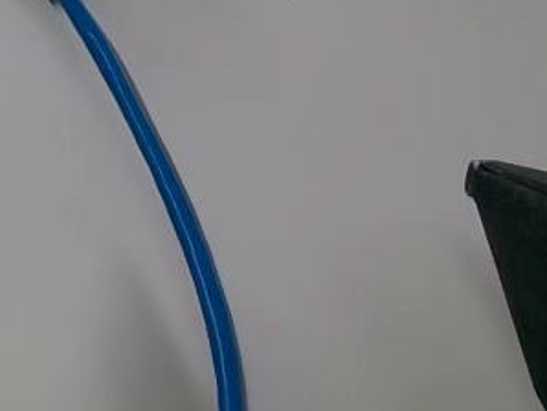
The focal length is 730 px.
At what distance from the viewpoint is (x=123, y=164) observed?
6.86 inches

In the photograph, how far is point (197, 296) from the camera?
0.16 meters

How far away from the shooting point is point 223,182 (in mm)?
172

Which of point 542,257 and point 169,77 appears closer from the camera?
point 542,257

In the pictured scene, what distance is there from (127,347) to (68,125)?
0.192 ft

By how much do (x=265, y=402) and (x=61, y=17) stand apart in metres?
0.12

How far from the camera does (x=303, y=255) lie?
0.17 meters

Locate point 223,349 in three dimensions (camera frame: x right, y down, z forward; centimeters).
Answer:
(-1.1, 2.9, 15.2)

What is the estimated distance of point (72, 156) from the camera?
0.17 metres

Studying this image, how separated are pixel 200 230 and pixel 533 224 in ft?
0.29

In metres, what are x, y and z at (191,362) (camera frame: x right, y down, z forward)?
(-0.018, 0.033, 0.157)

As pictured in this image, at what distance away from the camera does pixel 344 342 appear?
0.16 metres

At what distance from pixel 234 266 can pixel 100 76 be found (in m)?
0.06

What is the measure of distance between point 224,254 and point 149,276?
0.058ft

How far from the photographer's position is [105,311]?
0.523 ft

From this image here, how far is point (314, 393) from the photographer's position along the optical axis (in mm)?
155

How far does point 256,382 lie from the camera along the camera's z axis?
0.15 metres

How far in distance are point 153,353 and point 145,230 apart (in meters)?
0.03

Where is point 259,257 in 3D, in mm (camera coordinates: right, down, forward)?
(-3, 11, 165)

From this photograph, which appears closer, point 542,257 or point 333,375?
point 542,257
